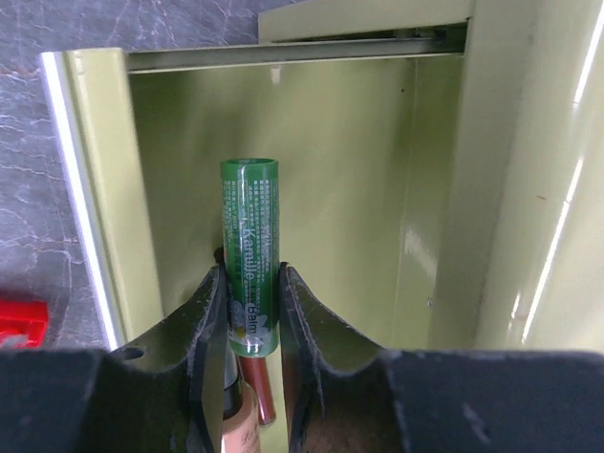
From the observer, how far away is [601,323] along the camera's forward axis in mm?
134

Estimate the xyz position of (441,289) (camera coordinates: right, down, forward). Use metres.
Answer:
(0.046, 0.021, 0.144)

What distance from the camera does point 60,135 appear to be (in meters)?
0.09

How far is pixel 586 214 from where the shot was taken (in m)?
0.11

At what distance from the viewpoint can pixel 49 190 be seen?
0.671ft

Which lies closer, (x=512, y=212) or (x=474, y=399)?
(x=474, y=399)

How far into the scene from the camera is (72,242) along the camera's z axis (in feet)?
0.72

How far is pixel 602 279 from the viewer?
0.12 meters

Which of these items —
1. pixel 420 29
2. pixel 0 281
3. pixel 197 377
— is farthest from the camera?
pixel 0 281

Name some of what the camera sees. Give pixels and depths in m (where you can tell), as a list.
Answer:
- tan bottle (243, 427): 0.180 m
- reddish-brown tube (264, 403): 0.202 m
- olive green box (314, 121)
- green lip balm tube (249, 226): 0.125 m

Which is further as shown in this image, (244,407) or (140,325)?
(244,407)

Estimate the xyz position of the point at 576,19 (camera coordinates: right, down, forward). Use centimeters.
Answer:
(5.7, -4.4, 9.3)

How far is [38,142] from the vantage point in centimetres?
19.5

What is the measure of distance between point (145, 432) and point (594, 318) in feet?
0.45

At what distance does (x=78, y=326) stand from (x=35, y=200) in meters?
0.08

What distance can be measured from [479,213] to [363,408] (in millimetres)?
94

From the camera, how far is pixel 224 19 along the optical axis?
0.22m

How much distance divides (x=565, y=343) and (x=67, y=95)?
153mm
